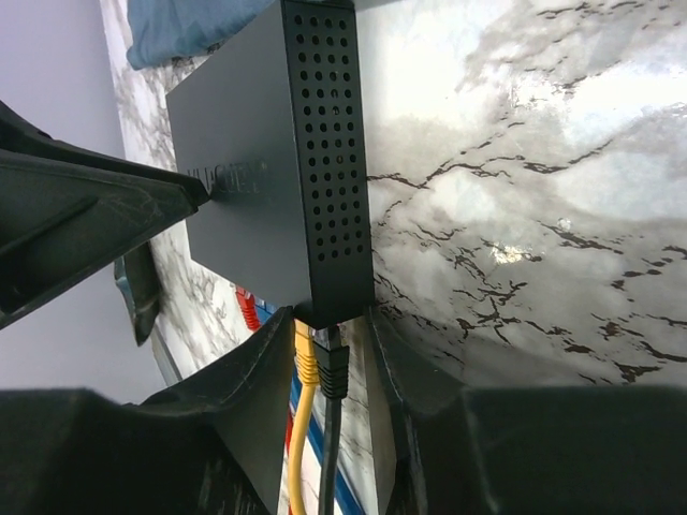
Tell me whether the surface at (192, 250) is closer to the camera than the yellow plug at pixel (306, 359).
=> Nope.
Depth to the black plug at pixel (331, 365), please.
=> Roughly 152 millimetres.
depth from camera for the surface at (338, 393)
=> Roughly 158 millimetres.
If you measured straight from the black plug at pixel (331, 365) to the yellow plug at pixel (306, 359) with a ruler, what would you get?
=> Roughly 17 millimetres.
I want to know how far the surface at (292, 410) is from the camera.
=> Roughly 216 millimetres.
